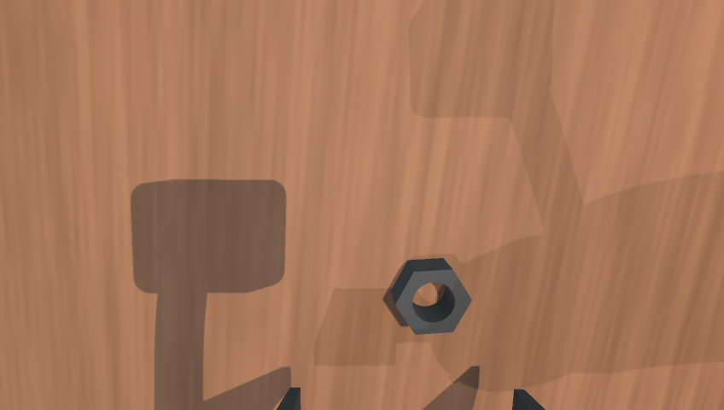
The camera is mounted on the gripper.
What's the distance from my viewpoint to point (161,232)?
13.7 cm
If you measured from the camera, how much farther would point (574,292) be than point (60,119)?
2.1 cm
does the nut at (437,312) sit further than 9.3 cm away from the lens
Yes
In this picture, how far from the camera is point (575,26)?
13.0 cm
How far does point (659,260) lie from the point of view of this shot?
14.8 cm
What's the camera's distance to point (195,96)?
12.9 cm
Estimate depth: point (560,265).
14.7 cm
